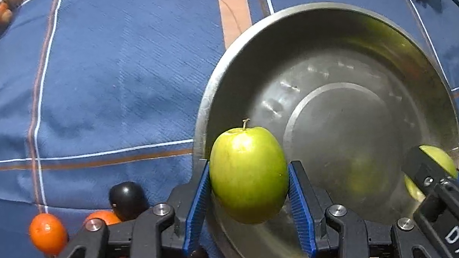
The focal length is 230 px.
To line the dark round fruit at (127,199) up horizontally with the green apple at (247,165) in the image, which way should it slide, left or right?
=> Right
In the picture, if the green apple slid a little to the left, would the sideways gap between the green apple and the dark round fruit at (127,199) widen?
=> No
